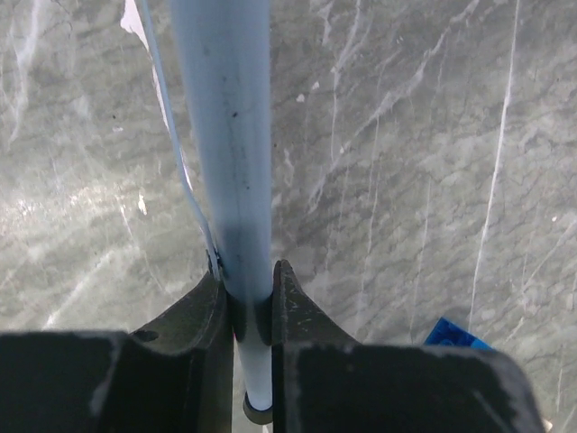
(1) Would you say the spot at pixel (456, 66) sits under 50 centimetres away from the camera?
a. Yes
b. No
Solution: a
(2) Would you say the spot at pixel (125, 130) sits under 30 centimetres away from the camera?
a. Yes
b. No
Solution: a
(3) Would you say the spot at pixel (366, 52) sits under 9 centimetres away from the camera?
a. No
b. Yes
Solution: a
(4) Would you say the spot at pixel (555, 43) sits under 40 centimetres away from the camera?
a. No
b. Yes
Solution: b
